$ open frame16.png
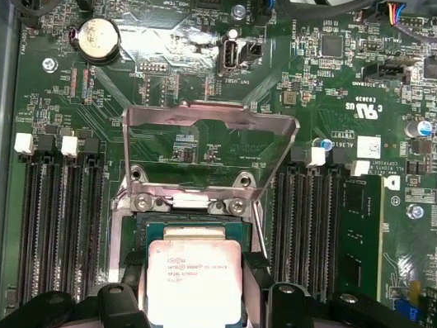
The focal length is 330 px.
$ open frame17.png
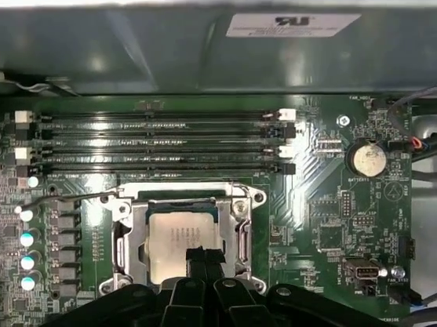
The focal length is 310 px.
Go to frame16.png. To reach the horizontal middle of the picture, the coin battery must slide right.
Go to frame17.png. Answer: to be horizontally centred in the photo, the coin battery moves left.
